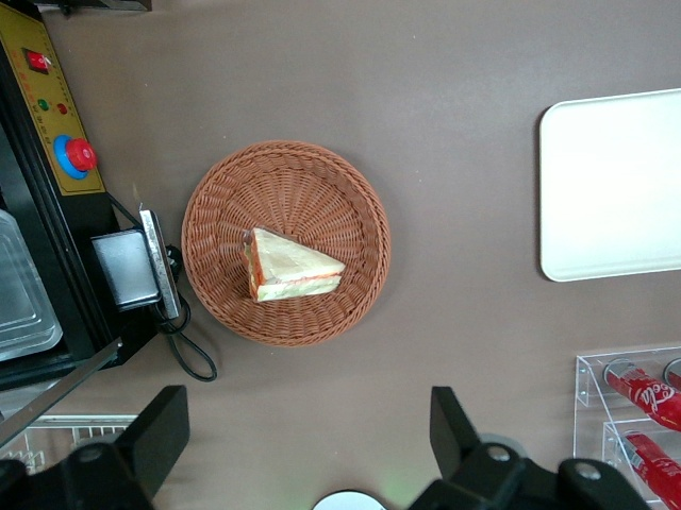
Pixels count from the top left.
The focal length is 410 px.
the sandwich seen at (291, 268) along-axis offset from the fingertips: 14.8 inches
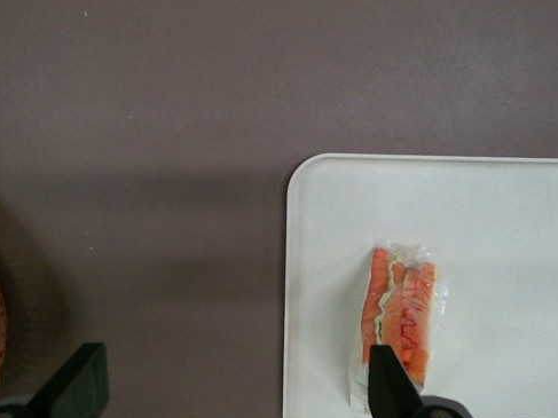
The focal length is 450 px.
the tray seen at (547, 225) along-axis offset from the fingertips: 7.6 inches
